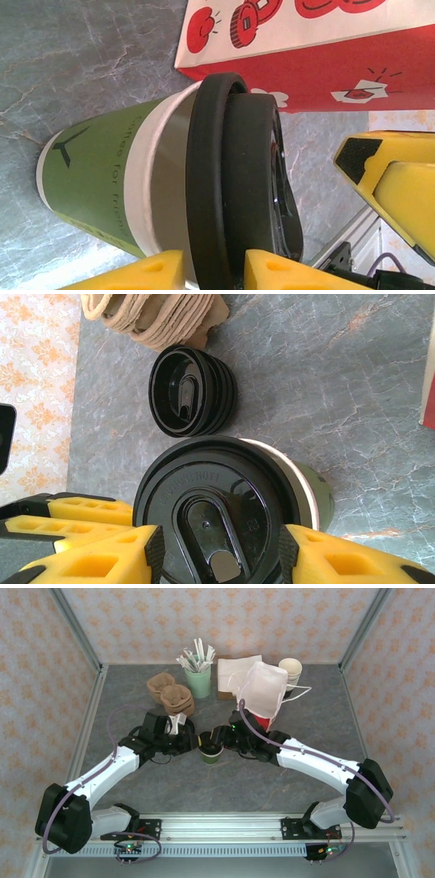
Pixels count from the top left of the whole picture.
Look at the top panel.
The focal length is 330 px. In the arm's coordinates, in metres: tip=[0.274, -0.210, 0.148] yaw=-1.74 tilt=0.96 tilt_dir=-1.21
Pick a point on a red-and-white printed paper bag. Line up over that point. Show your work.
Red-and-white printed paper bag: pixel (346, 20)
Spot straight below the gripper: (214, 264)
Gap right in the picture ≈ 0.118 m
Gap up in the picture ≈ 0.100 m
Picture right, in the arm's axes = (cos(yaw), sin(yaw)) = (cos(-1.74), sin(-1.74)) = (-0.168, -0.986)
Picture up, in the arm's axes = (-sin(yaw), cos(yaw)) = (0.986, -0.168)
Move = gap right · picture right + gap up · picture up = 0.118 · (-0.168, -0.986) + 0.100 · (0.986, -0.168) = (0.079, -0.133) m
Goal = tip + move = (0.274, -0.210) + (0.079, -0.133) = (0.353, -0.343) m
Distance to move = √(0.079² + (-0.133)²) = 0.155 m
Lined up before moving (within 0.02 m)? 0.155 ≥ 0.02, so no
